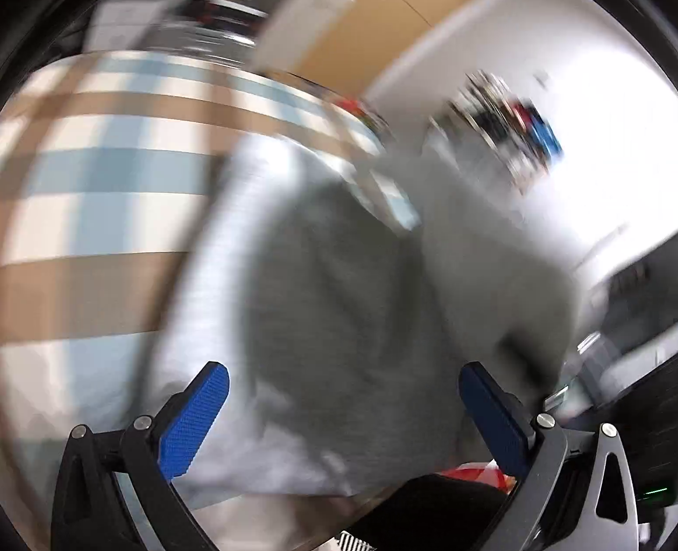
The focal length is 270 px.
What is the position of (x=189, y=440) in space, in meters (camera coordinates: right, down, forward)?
(-0.052, 0.056, 0.070)

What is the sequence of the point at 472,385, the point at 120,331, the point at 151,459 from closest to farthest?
the point at 151,459
the point at 472,385
the point at 120,331

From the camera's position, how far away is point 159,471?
41 mm

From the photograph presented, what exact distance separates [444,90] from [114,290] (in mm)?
2161

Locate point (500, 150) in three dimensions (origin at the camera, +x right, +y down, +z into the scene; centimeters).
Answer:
(85.1, -67.3, 114.3)

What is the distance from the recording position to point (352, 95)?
195.2 centimetres

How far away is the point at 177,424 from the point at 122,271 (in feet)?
0.657

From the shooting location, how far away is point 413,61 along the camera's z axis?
1670mm

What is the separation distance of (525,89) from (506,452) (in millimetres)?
1989

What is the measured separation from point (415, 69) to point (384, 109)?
1.503 ft

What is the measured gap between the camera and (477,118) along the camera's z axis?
1.186 m

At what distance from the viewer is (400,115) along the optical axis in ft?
6.003

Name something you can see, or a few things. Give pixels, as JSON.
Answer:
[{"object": "large light grey garment", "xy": [343, 273]}, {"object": "checked bed cover", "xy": [80, 207]}]

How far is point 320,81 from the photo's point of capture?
173.2cm

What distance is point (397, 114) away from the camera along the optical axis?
1854 mm

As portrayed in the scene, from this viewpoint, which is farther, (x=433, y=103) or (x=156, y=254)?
(x=433, y=103)

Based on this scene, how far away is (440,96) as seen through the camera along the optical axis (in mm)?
1570

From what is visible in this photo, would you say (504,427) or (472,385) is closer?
(504,427)
